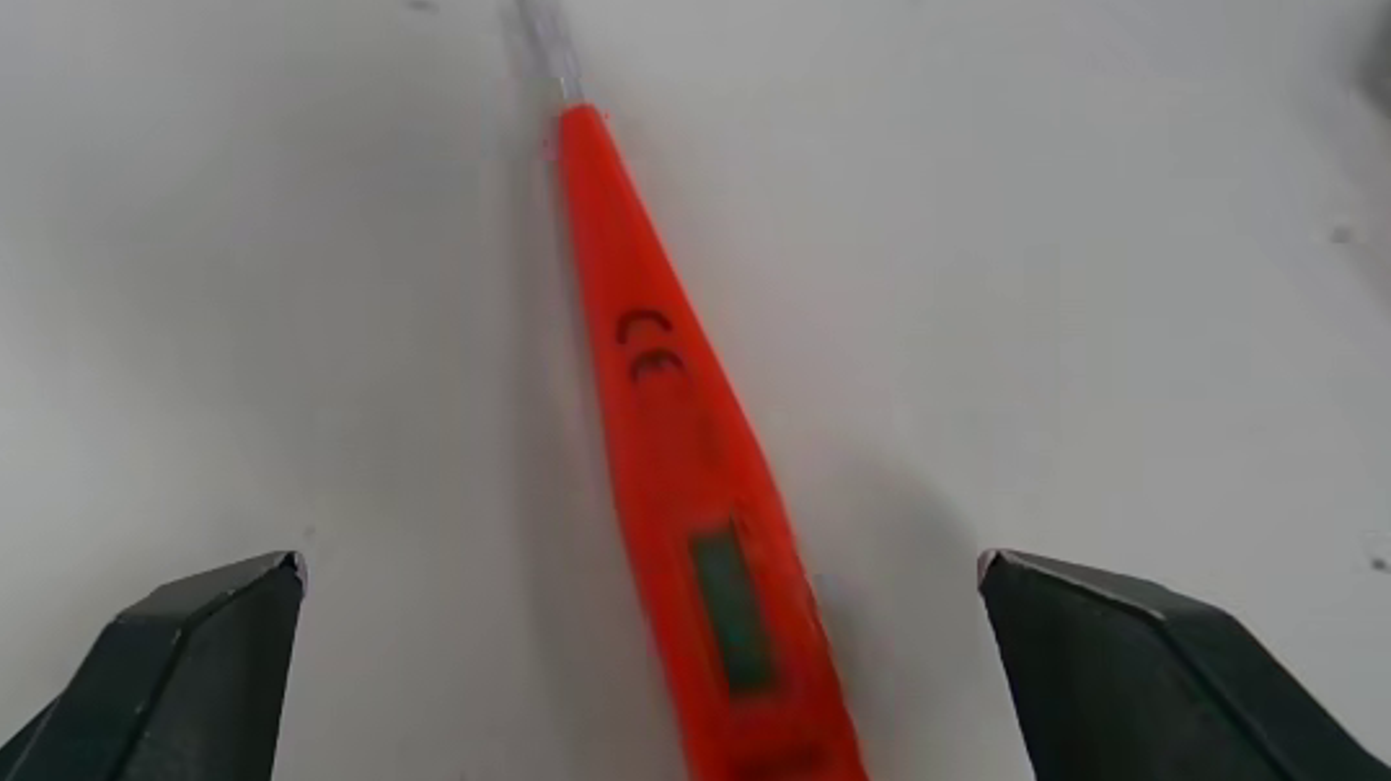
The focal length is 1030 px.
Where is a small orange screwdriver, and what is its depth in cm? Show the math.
Position in the image: (732, 596)
Edges: (627, 542), (776, 496)
Span in pixels = √((776 − 627)² + (542 − 496)²) = 156 px
Real span ≈ 1.6 cm
Depth = focal length × real span ÷ span in pixels = 1030 × 1.6 ÷ 156 = 10.6 cm
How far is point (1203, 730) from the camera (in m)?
0.069
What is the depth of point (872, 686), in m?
0.105
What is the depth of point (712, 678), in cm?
10.0
